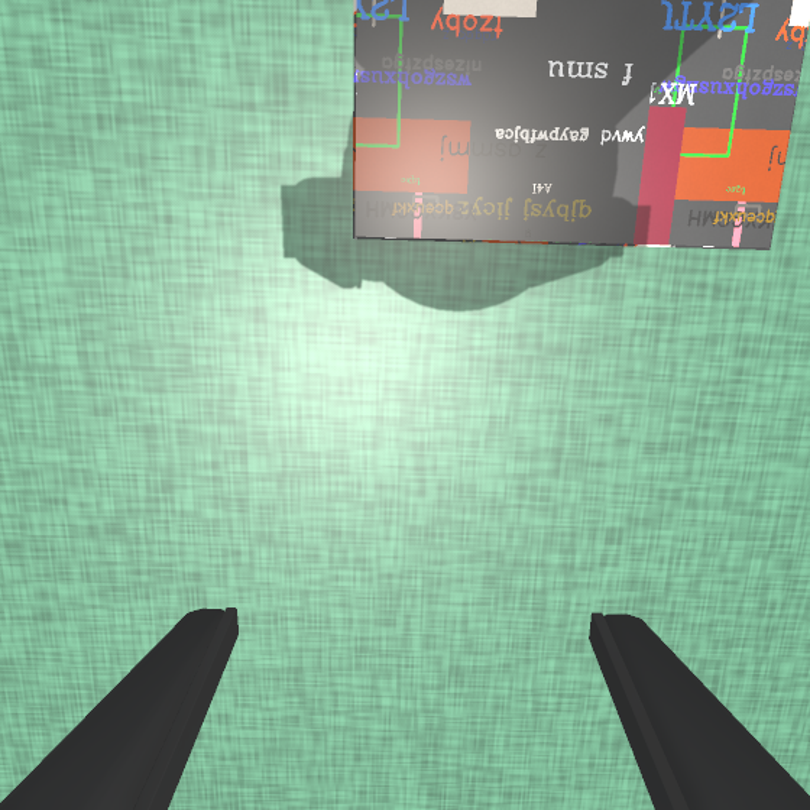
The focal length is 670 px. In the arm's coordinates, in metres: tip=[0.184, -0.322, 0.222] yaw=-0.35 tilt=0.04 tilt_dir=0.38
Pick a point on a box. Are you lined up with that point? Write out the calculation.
Box: at (574, 120)
Going straight down, the gripper lands at: (403, 371)
Gap right in the picture ≈ 0.051 m
Gap up in the picture ≈ 0.087 m
Picture right, in the arm's axes = (cos(yaw), sin(yaw)) = (cos(-0.35), sin(-0.35)) = (0.939, -0.343)
Picture up, in the arm's axes = (-sin(yaw), cos(yaw)) = (0.343, 0.939)
Move = gap right × picture right + gap up × picture up = 0.051 × (0.939, -0.343) + 0.087 × (0.343, 0.939) = (0.078, 0.064) m
Goal = tip + move = (0.184, -0.322) + (0.078, 0.064) = (0.262, -0.258) m
Distance to move = √(0.078² + 0.064²) = 0.101 m
Lined up (within 0.02 m)? 0.101 ≥ 0.02, so no
